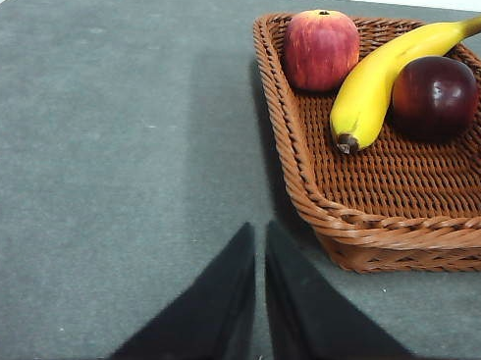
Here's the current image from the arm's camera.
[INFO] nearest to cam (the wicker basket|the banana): the wicker basket
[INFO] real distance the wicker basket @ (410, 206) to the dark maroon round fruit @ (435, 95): 3.5 inches
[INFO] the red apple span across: 2.6 inches
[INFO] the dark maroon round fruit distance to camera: 13.1 inches
